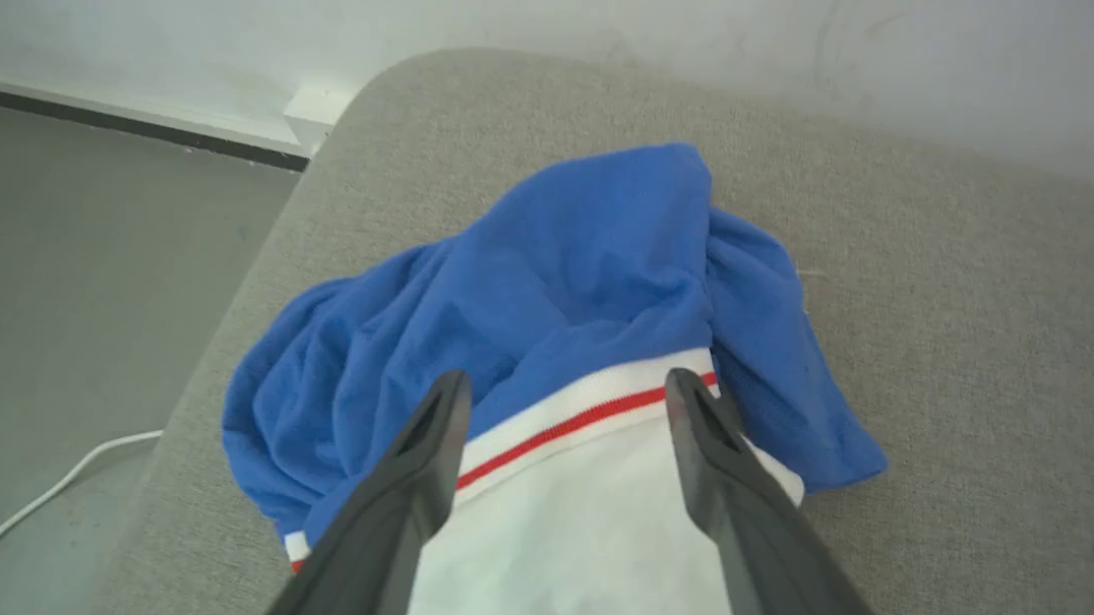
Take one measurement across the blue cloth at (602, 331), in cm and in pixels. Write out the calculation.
True size ≈ 25.9 cm
Edges: (238, 369), (803, 311)
Apparent size = √((803 − 238)² + (369 − 311)²) = 568 px
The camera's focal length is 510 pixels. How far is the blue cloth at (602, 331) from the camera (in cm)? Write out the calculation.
Distance from the camera = focal length × true size / apparent size = 510 × 25.9 / 568 = 23.3 cm
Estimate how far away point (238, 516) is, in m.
0.23
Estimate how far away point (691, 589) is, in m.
0.16
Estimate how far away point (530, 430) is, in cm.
17.2
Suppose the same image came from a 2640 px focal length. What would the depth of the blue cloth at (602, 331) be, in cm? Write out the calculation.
Distance from the camera = focal length × true size / apparent size = 2640 × 25.9 / 568 = 120.4 cm
